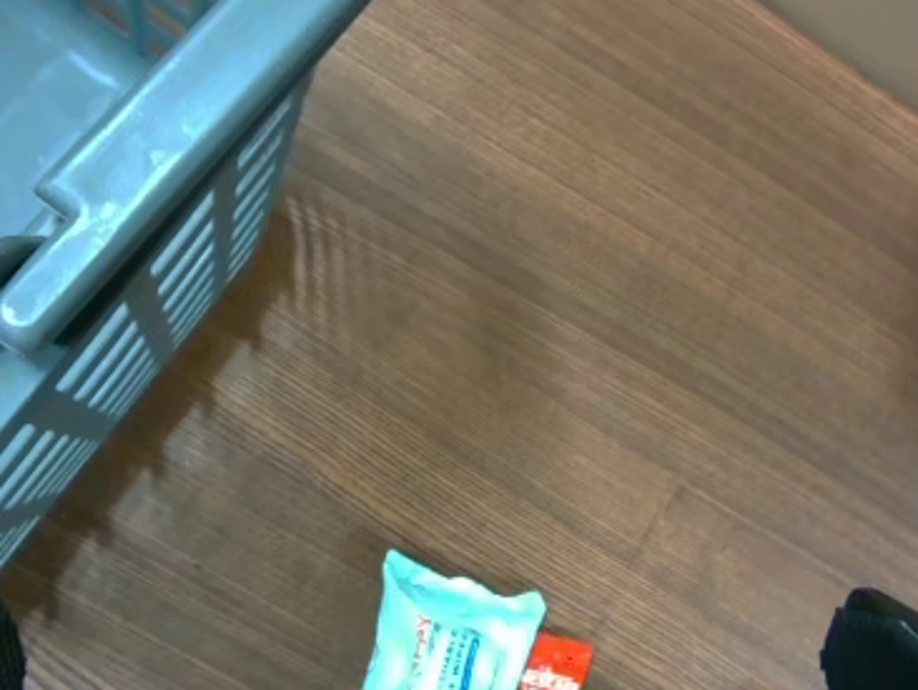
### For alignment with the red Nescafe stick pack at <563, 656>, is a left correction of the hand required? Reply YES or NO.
NO

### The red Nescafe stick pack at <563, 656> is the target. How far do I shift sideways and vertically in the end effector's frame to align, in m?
0.064 m right, 0.228 m down

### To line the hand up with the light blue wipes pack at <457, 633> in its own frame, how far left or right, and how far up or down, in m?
0.014 m right, 0.206 m down

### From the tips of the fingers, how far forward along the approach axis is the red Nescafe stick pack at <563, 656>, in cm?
approx. 21.1 cm

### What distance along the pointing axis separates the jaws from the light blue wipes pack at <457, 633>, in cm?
approx. 20.4 cm

